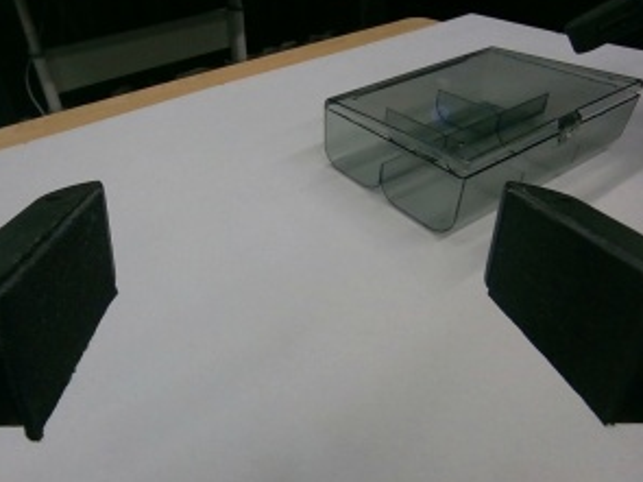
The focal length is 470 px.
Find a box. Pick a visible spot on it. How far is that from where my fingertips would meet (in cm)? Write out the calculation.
Where the fingertips would meet: pixel (311, 256), depth ~ 11.2 cm
Box: pixel (498, 116), depth ~ 34.9 cm
Ahead = object depth - fingertip depth = 34.9 - 11.2 = 23.7 cm
Right of the fingertips ~ 16.2 cm
Down from the fingertips ~ -8.9 cm
Total distance = sqrt(ahead**2 + right**2 + down**2) = sqrt(23.7**2 + 16.2**2 + (-8.9)**2) = 30.1 cm
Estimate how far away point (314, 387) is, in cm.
20.7
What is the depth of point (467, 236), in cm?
28.3
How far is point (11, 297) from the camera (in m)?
0.067
